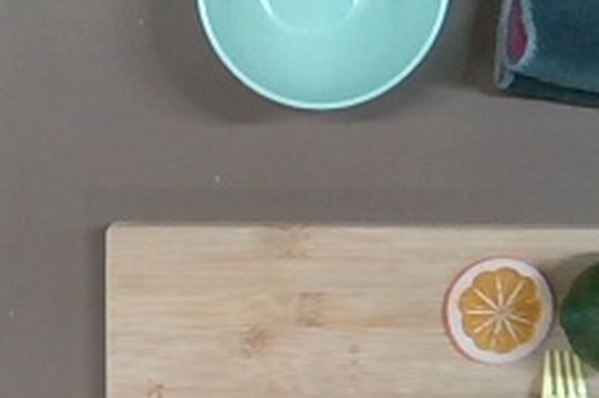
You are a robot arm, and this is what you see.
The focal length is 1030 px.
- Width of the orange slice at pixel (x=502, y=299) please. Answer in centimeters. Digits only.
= 5.6
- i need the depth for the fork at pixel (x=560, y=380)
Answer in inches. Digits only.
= 21.6
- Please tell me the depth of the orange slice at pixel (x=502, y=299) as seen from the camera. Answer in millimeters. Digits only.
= 543
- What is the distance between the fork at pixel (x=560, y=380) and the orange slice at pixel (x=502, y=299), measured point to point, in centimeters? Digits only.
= 5.5
